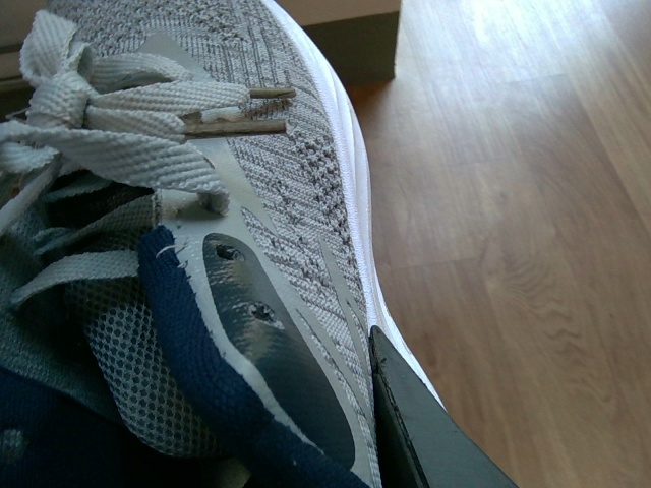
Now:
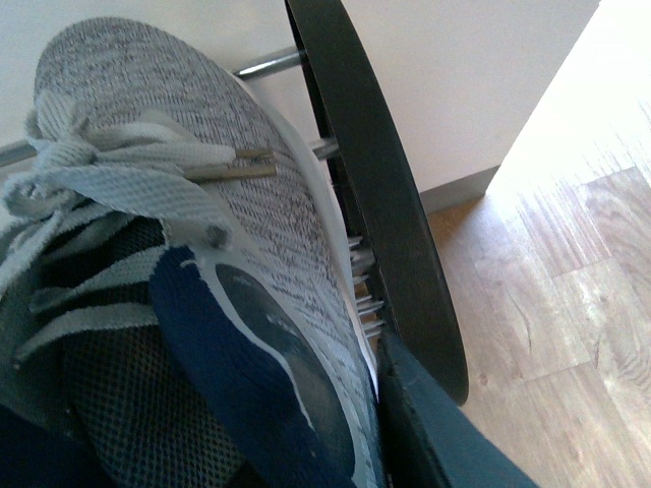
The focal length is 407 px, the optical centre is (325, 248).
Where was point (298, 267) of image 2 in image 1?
moved
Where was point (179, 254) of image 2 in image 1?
on the gripper
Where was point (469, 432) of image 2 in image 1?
on the gripper
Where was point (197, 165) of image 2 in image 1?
moved
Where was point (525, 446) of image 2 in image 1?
hidden
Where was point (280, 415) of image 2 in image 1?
on the gripper
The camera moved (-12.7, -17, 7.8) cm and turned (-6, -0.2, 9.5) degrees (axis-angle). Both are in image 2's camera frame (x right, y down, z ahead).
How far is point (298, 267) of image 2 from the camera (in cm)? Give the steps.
Match in image 1: it moved, so can't triangulate
Depth ≈ 9.2 cm
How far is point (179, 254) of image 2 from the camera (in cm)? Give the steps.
Match in image 1: it moves with the camera, so can't triangulate
Depth ≈ 6.9 cm
